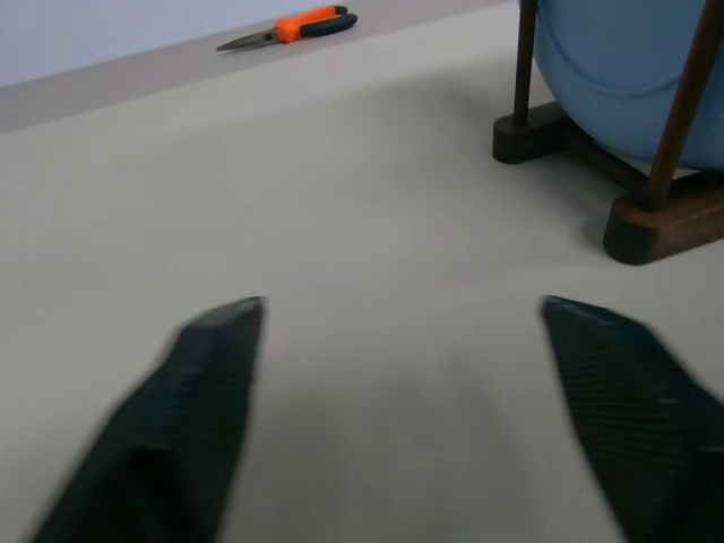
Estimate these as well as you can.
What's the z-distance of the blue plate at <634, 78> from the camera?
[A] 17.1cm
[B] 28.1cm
A
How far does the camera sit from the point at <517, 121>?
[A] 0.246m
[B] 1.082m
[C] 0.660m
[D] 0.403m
A
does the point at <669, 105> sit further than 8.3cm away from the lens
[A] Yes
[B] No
A
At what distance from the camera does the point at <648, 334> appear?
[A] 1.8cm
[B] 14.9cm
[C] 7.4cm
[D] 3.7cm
C
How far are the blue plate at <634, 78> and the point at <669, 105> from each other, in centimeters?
1.8cm.
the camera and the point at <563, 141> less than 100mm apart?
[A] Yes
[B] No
B
